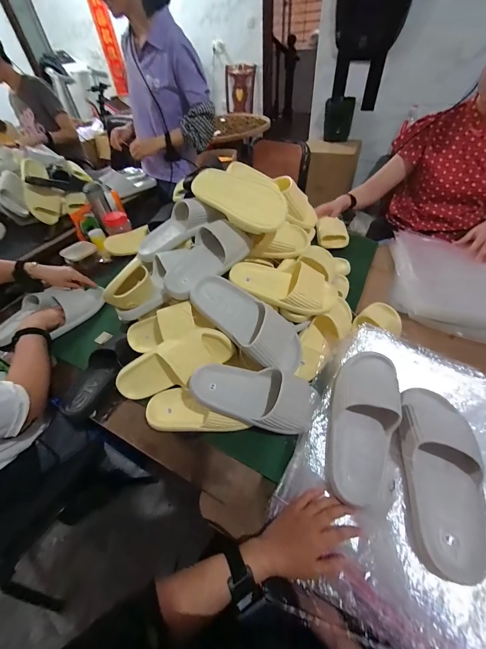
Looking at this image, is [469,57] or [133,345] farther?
[469,57]

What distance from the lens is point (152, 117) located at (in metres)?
1.019

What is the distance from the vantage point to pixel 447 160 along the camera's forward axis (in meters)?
0.866

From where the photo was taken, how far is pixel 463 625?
1.041 feet

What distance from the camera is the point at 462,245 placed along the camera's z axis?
2.692 ft

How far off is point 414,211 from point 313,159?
1.024 m

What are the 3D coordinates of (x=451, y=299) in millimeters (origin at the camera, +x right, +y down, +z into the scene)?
(582, -70, 725)

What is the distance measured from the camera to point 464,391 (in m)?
0.477

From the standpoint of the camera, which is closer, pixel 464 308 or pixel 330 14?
pixel 464 308

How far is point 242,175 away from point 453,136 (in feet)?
2.466

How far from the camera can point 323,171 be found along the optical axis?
1.771 m

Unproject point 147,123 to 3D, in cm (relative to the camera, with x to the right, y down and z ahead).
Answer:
(-38.3, -80.2, 103.8)

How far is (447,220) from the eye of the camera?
3.068 ft

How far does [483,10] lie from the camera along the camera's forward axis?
49.94 inches

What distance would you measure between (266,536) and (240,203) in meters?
0.725

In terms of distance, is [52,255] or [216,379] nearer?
[216,379]

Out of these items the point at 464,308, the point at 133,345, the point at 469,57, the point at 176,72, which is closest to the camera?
the point at 133,345

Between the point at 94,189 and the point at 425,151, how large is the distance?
116.6cm

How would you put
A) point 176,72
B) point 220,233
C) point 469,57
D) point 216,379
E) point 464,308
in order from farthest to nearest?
point 469,57 → point 176,72 → point 464,308 → point 220,233 → point 216,379

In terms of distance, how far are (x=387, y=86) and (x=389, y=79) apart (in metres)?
0.032

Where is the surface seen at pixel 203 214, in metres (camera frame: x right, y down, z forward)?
(-0.096, -0.263, 0.622)

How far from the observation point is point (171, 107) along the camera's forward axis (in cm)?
100.9

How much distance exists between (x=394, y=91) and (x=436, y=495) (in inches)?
87.54
